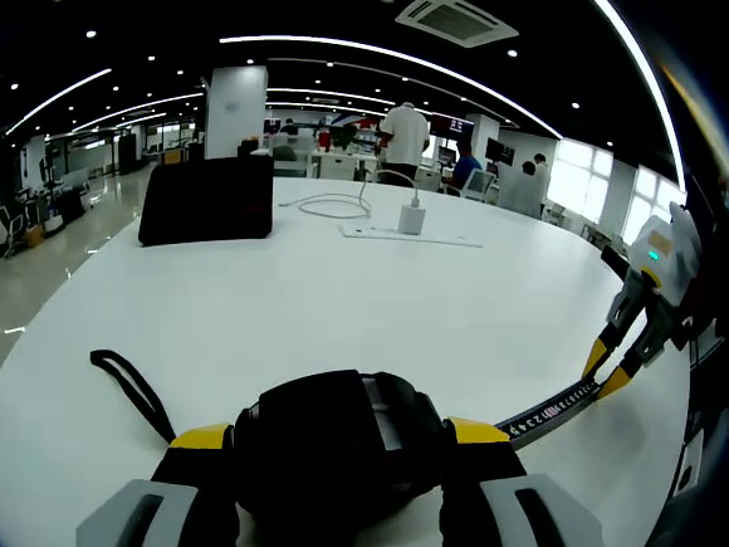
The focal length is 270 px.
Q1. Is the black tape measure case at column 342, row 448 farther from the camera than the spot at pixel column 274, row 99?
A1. No

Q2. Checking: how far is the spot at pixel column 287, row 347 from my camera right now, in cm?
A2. 20.0 cm

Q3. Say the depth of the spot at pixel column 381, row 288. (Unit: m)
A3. 0.303 m

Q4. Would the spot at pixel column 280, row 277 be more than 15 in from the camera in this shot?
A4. No

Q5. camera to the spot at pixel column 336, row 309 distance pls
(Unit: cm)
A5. 25.4 cm

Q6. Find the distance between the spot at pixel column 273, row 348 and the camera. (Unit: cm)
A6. 19.6 cm

